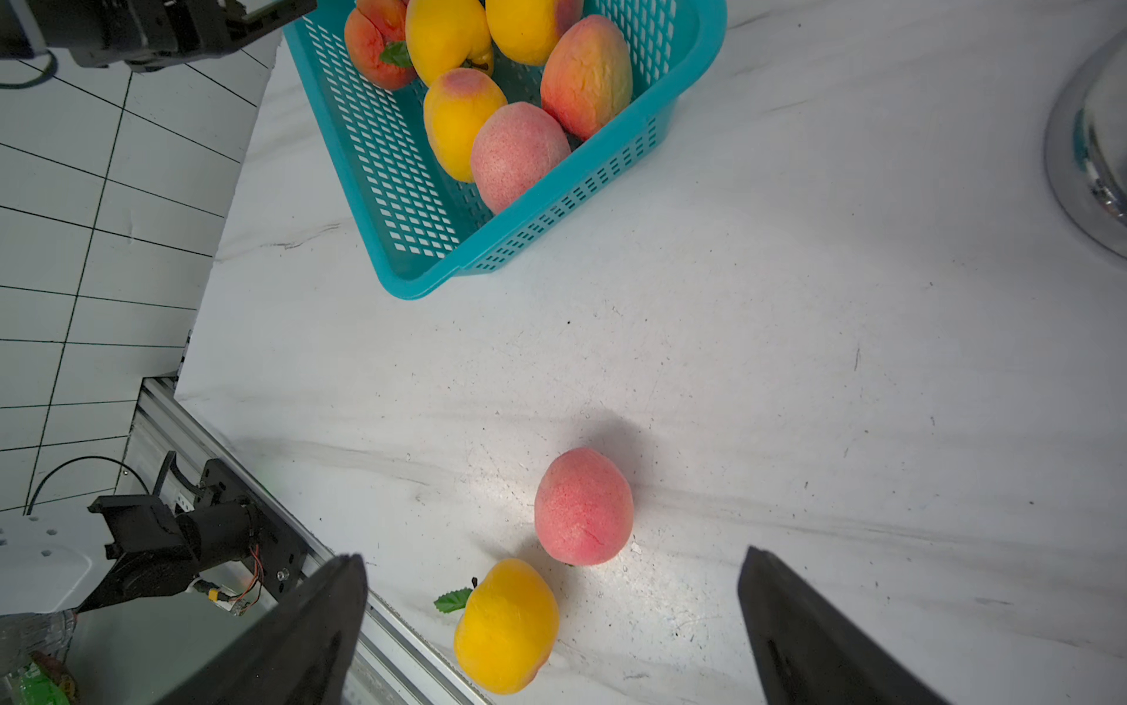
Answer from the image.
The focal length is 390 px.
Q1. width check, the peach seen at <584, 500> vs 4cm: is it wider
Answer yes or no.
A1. Yes

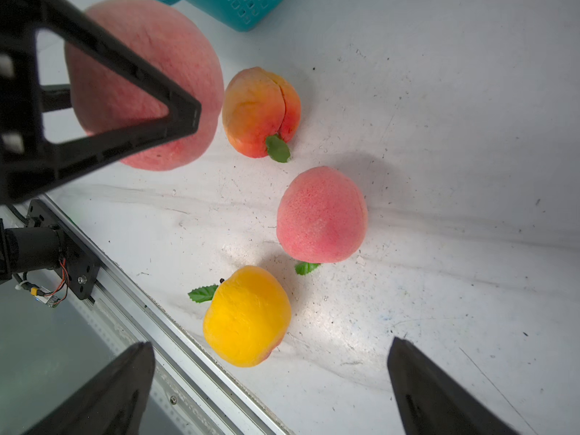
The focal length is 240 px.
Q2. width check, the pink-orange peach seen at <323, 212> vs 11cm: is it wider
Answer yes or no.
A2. No

